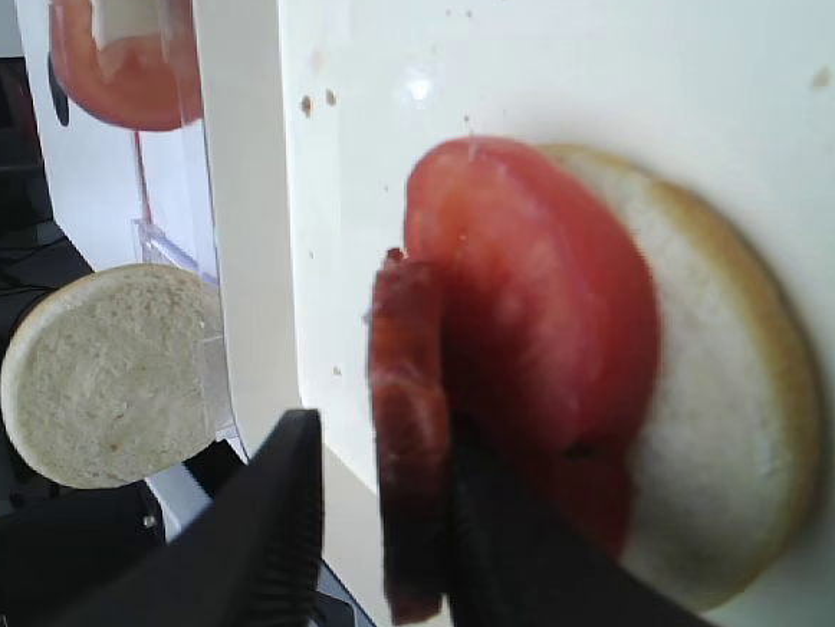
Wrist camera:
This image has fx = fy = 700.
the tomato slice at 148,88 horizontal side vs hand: Left
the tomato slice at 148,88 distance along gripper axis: 139 mm
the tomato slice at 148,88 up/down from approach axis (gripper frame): 45 mm up
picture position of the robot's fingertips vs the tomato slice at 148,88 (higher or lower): Lower
